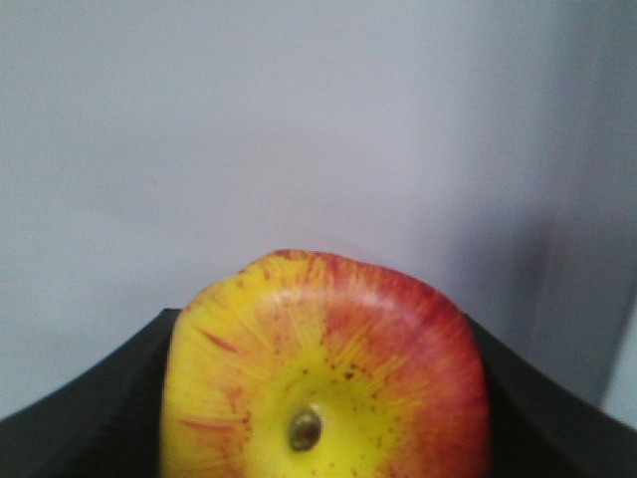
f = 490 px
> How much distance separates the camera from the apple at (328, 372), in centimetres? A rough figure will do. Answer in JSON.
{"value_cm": 9}
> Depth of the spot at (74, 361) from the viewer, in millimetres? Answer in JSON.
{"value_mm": 155}
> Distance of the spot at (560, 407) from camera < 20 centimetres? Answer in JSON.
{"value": true}
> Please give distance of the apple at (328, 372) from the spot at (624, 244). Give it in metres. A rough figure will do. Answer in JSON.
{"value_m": 0.08}
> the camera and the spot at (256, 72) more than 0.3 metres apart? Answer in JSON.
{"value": false}
